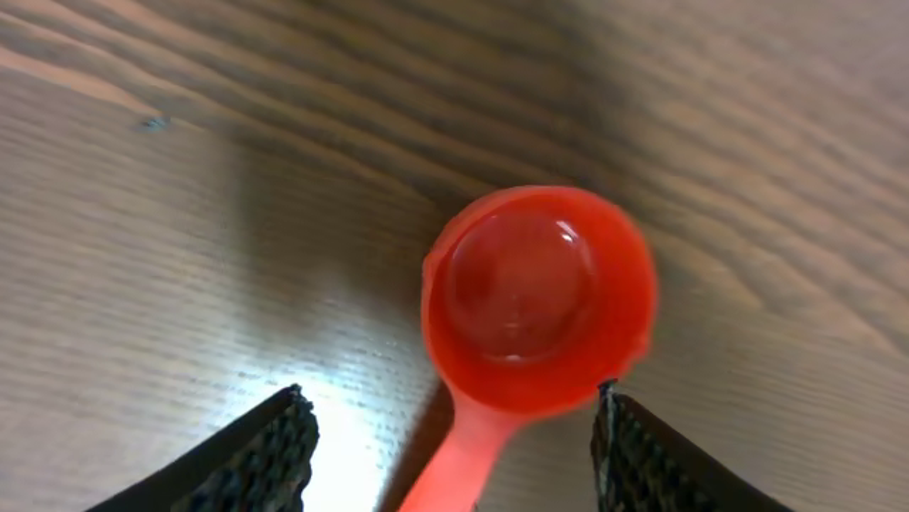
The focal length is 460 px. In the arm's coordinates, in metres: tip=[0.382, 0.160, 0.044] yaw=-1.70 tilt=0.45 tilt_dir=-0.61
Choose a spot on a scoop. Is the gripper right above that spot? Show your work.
Scoop: pixel (537, 306)
Going straight down, the gripper lands at: (429, 372)
Gap right in the picture: about 0.039 m
Gap up in the picture: about 0.014 m
Picture right, in the arm's axes = (cos(yaw), sin(yaw)) = (cos(-1.70), sin(-1.70)) = (-0.129, -0.992)
Picture up, in the arm's axes = (-sin(yaw), cos(yaw)) = (0.992, -0.129)
Move = gap right * picture right + gap up * picture up = 0.039 * (-0.129, -0.992) + 0.014 * (0.992, -0.129) = (0.009, -0.040) m
Target = tip + move = (0.382, 0.160) + (0.009, -0.040) = (0.391, 0.120) m
Length of the move = sqrt(0.009^2 + (-0.040)^2) = 0.041 m
Lined up (within 0.02 m)? 0.041 >= 0.02, so no
